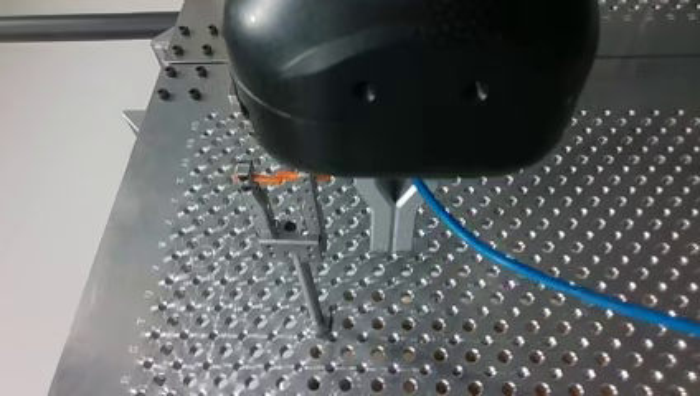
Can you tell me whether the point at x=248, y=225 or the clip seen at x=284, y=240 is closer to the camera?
It looks like the clip seen at x=284, y=240 is nearer.

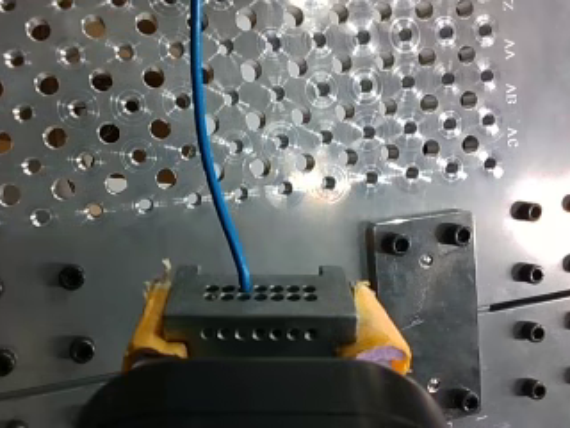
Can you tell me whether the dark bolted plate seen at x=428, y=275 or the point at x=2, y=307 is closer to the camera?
It looks like the point at x=2, y=307 is nearer.

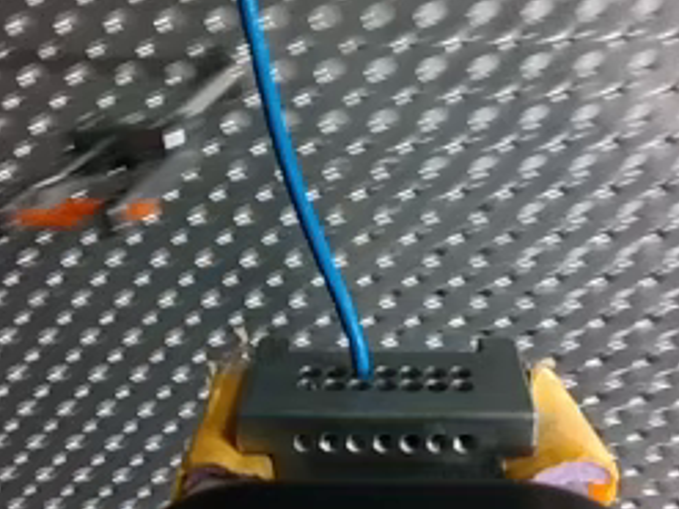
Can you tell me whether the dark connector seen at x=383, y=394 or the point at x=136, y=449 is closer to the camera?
It looks like the dark connector seen at x=383, y=394 is nearer.

